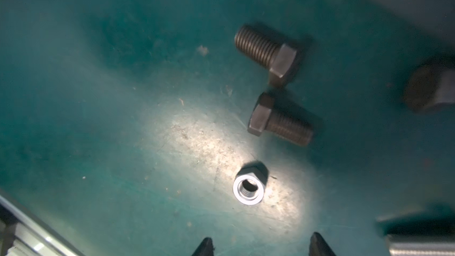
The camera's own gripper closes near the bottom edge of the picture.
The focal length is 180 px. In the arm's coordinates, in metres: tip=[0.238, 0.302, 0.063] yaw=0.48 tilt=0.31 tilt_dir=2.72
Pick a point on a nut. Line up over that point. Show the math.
Nut: pixel (248, 189)
Spot straight below the gripper: (271, 205)
Gap right in the image ≈ -0.018 m
Gap up in the image ≈ 0.013 m
Image right, in the arm's axes = (cos(yaw), sin(yaw)) = (cos(0.48), sin(0.48)) = (0.887, 0.462)
Image up, in the arm's axes = (-sin(yaw), cos(yaw)) = (-0.462, 0.887)
Move = gap right * image right + gap up * image up = -0.018 * (0.887, 0.462) + 0.013 * (-0.462, 0.887) = (-0.022, 0.003) m
New position = tip + move = (0.238, 0.302) + (-0.022, 0.003) = (0.216, 0.305) m
Length of the move = sqrt((-0.022)^2 + 0.003^2) = 0.022 m
Lined up to begin with (within 0.02 m)? 0.022 >= 0.02, so no
